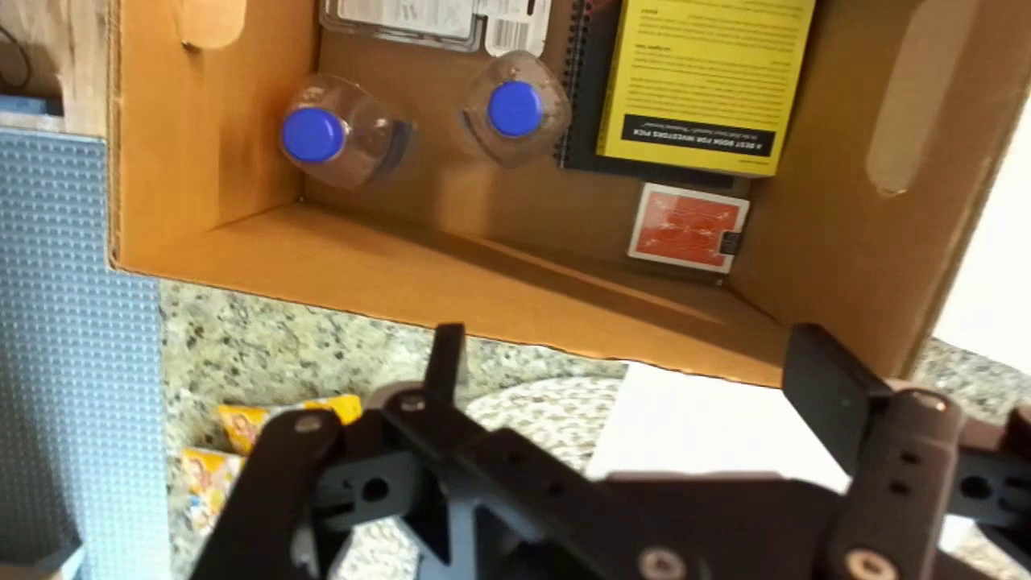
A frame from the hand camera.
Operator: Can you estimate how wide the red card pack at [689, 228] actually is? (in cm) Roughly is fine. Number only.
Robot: 7
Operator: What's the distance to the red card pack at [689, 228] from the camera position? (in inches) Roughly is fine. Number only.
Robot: 20
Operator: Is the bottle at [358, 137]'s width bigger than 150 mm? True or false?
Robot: False
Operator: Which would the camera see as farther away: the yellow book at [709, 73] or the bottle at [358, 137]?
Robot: yellow book
